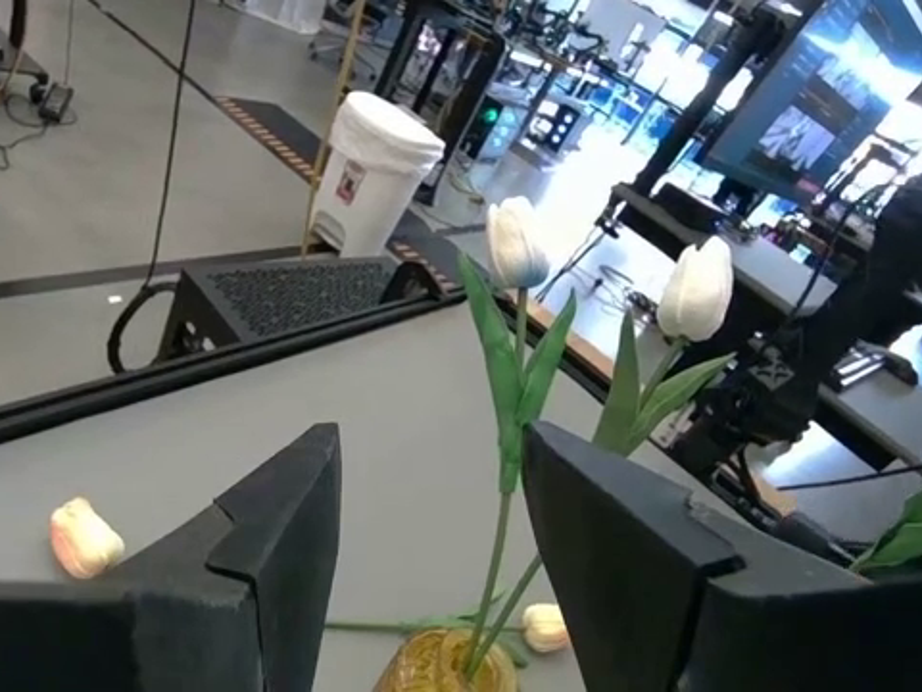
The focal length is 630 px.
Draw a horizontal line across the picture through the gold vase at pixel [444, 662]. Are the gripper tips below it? No.
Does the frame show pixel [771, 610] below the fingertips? Yes.
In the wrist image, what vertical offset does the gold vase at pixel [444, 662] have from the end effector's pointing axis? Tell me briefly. Move 208 mm down.
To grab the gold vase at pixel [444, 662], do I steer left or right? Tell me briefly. Right for the gold vase at pixel [444, 662].
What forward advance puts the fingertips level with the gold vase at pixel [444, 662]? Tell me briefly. 153 mm along the approach axis.
